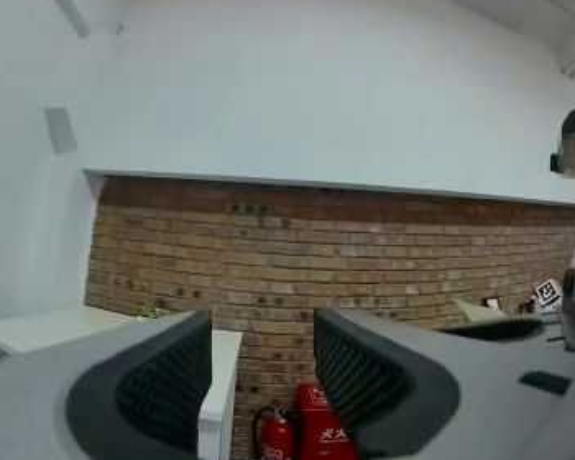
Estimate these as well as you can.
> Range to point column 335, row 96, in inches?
43.6 in
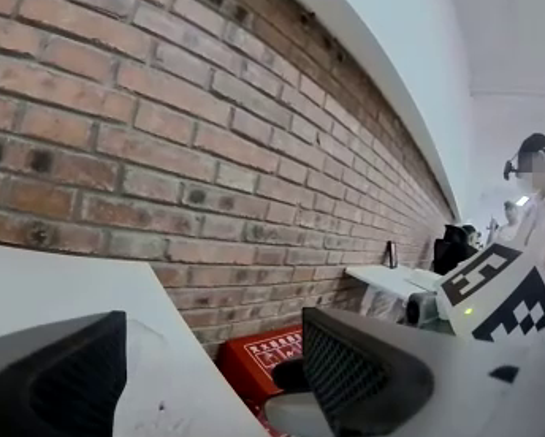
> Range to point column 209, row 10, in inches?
14.3 in
